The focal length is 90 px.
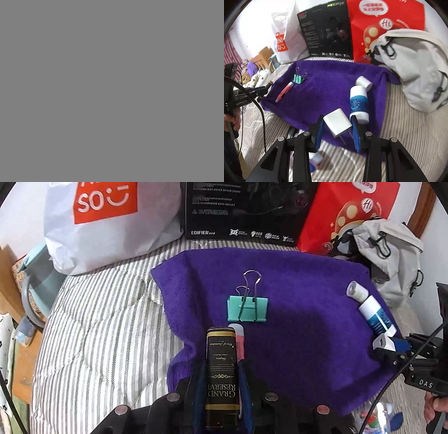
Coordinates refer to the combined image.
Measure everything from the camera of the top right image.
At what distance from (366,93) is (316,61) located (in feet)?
0.658

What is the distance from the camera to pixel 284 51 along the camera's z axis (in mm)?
307

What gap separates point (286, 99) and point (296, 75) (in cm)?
9.1

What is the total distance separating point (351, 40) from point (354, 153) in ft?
1.025

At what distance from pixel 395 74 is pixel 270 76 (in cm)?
56.0

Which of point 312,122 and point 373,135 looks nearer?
point 373,135

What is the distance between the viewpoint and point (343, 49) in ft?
0.935

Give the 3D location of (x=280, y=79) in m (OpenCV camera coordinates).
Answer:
(-0.205, -0.057, 0.258)

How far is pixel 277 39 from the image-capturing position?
0.831ft

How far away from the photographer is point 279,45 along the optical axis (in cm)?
28.0

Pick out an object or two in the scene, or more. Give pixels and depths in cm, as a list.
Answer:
- pink pen-shaped stick [284,93]: 24.6 cm
- white two-pronged plug adapter [337,122]: 10.0 cm
- white-and-blue bottle [358,104]: 15.2 cm

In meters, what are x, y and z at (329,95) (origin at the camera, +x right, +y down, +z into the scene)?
(-0.020, 0.000, 0.219)

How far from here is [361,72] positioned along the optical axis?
23.0 cm

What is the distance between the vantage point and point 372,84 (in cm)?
21.4

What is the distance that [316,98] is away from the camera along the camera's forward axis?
21.9 centimetres

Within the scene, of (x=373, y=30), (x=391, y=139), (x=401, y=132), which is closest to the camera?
(x=391, y=139)

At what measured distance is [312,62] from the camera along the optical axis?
281 millimetres

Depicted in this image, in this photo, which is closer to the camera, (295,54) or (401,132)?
(401,132)
